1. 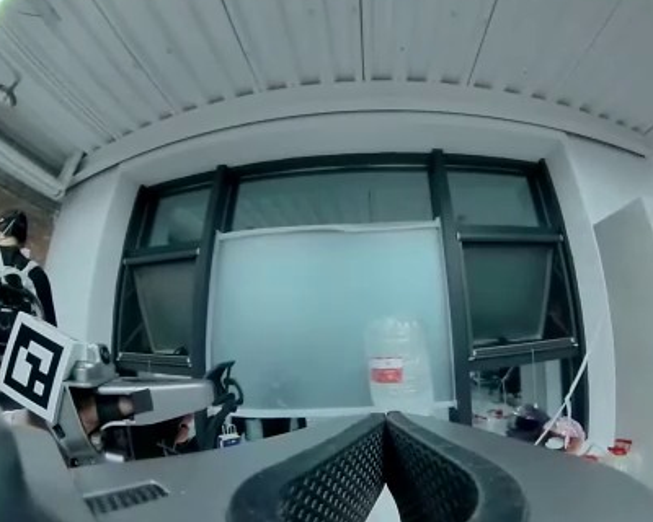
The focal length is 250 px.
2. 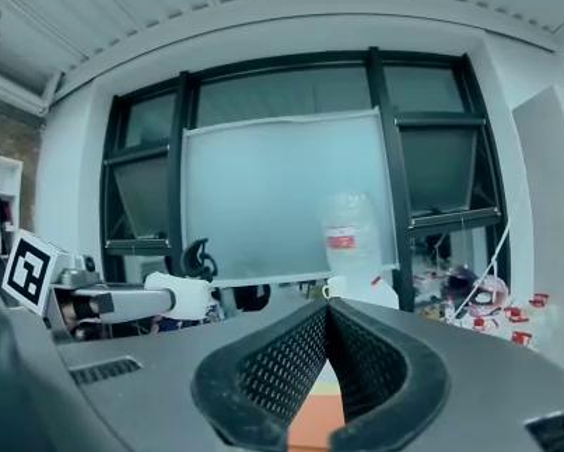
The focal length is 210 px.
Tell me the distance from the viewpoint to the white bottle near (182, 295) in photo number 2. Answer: 0.8 feet
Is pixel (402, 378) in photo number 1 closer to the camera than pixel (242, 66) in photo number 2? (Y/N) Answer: Y
